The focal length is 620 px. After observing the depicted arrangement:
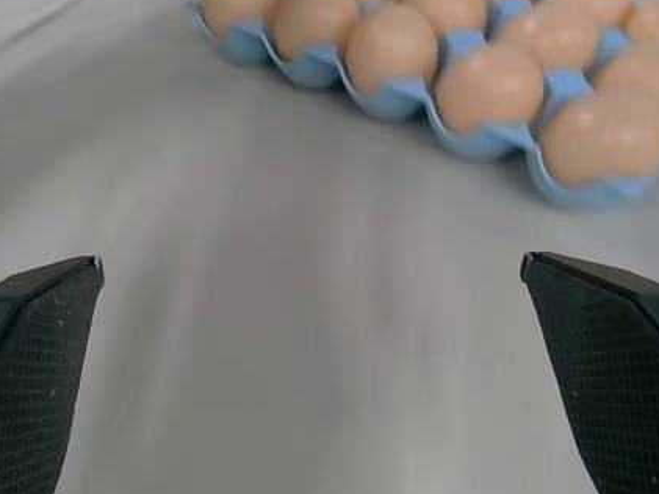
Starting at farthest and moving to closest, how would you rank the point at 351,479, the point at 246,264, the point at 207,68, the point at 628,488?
the point at 207,68 → the point at 246,264 → the point at 351,479 → the point at 628,488

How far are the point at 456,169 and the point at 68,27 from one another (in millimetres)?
251

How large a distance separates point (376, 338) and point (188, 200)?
10.1cm

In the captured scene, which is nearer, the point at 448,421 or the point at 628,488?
the point at 628,488

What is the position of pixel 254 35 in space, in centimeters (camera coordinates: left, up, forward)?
(3.9, 10.9, 31.0)

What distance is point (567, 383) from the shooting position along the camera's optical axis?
0.093m

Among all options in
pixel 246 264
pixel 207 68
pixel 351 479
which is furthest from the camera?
pixel 207 68

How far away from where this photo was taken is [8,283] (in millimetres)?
80

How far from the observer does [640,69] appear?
0.857 feet

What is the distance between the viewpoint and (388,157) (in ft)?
0.925

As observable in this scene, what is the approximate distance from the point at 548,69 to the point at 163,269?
0.184 metres

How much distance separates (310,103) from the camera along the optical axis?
1.023ft

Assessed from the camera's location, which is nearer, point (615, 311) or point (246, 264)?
point (615, 311)

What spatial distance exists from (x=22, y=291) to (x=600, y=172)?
21.4 cm

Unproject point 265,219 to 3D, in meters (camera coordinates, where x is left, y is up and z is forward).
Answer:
(0.026, 0.011, 0.248)

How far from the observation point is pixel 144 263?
228mm

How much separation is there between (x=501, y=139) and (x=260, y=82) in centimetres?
13.7

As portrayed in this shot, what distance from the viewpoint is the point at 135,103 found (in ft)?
1.003

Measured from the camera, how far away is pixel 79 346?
0.299 ft

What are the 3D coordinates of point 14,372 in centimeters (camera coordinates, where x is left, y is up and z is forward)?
(3.6, -1.4, 6.8)

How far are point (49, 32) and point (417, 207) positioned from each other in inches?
10.02

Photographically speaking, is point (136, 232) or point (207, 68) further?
point (207, 68)

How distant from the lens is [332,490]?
171 mm
